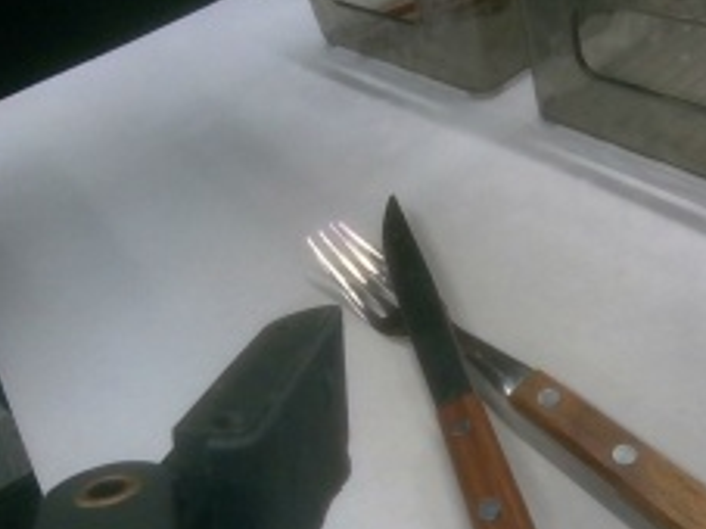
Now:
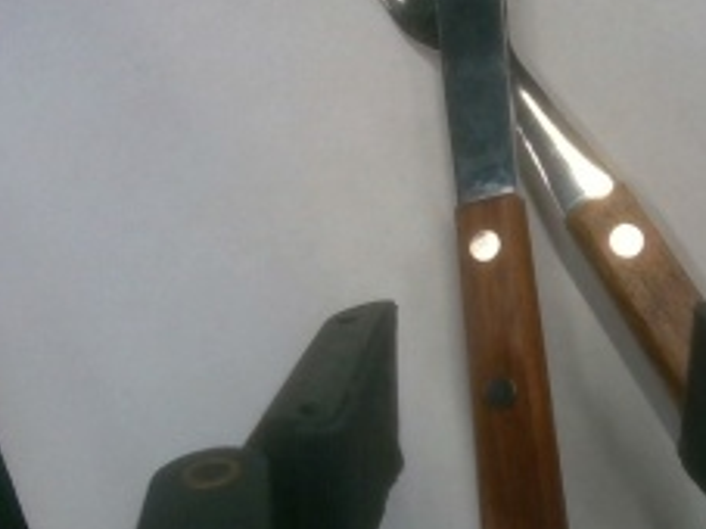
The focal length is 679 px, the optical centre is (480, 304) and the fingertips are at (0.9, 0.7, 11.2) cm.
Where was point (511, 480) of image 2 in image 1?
out of view
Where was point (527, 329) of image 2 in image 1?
[499, 466]
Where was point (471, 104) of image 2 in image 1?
[435, 354]
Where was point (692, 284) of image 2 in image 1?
[598, 412]
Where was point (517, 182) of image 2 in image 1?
[473, 390]
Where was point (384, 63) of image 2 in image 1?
[376, 355]
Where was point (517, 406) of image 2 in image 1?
[503, 512]
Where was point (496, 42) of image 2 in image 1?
[443, 318]
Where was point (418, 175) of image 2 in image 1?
[409, 411]
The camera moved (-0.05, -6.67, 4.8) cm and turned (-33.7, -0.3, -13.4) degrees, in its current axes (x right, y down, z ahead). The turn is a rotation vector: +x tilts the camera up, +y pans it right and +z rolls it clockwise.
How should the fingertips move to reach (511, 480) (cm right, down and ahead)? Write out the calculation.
In image 1: out of view, so can't triangulate
Depth by eye ≈ 11.8 cm
Right of the camera = (x - centre x) × depth / focal length = (511 - 480) × 11.8 / 679 = 0.5 cm
Down from the camera = (y - centre y) × depth / focal length = (480 - 304) × 11.8 / 679 = 3.1 cm
From the fingertips = (right, down, depth) - fingertips = (0.5, 3.1, 11.8) - (0.9, 0.7, 11.2) = (-0.4, 2.4, 0.6) cm
If I closed now, would that point be between the fingertips? no
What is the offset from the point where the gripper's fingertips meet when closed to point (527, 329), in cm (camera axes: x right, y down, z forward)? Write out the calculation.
In image 1: (499, 466)
Lens distortion: small
Without the rotation = (499, 466) rotated by (33.7, 0.3, 13.4) degrees = (513, 58)
Disparity in y = 58 - 329 = -271 px
Pixels from centre = 58 - 304 = -246 px
Depth = (focal length × move down - pixels from centre × move ahead) / disparity = (679 × (-6.67) - (-246) × 4.8) / (-271) = (-4528.93 - (-1180.8)) / (-271) = -3348.13 / (-271) = 12.4 cm
Right of the camera = (x - centre x) × depth / focal length = (527 - 480) × 12.4 / 679 = 0.9 cm
Down from the camera = (y - centre y) × depth / focal length = (329 - 304) × 12.4 / 679 = 0.5 cm
From the fingertips = (right, down, depth) - fingertips = (0.9, 0.5, 12.4) - (0.9, 0.7, 11.2) = (0.0, -0.2, 1.2) cm
If I closed now, would that point be between the fingertips? maybe
